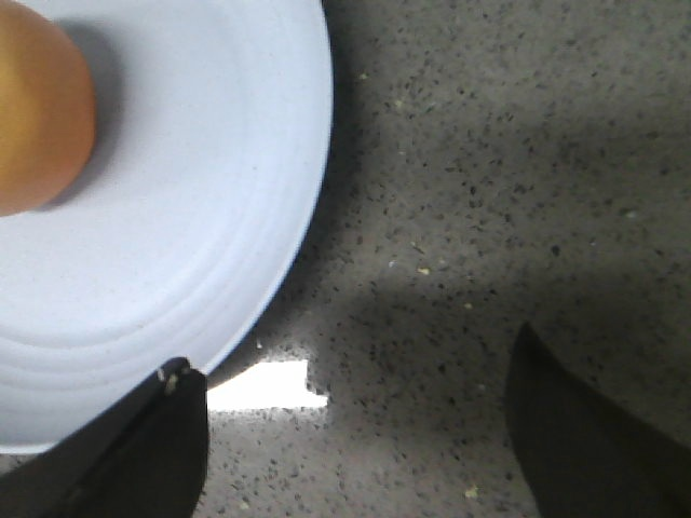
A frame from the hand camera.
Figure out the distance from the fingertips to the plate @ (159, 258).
Approximately 117 mm.
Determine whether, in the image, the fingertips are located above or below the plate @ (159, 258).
Below.
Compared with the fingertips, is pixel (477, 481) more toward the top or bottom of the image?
Bottom.
